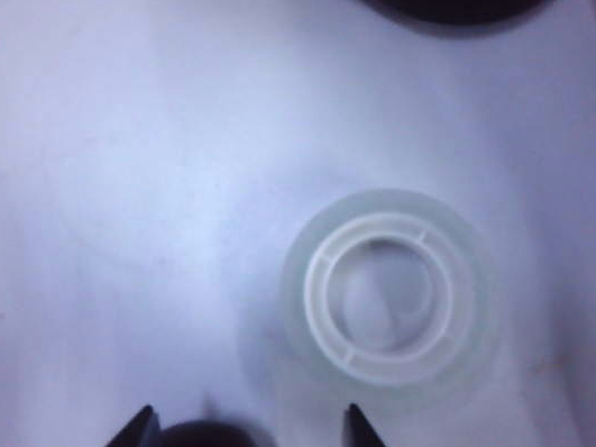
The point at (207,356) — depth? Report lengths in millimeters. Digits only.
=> 127
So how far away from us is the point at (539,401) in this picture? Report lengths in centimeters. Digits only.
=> 12.1
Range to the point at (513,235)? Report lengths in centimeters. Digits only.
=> 12.6
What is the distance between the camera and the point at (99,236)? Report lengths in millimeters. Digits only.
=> 133
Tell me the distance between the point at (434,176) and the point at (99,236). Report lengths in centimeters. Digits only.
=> 8.8
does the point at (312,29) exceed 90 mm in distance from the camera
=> Yes
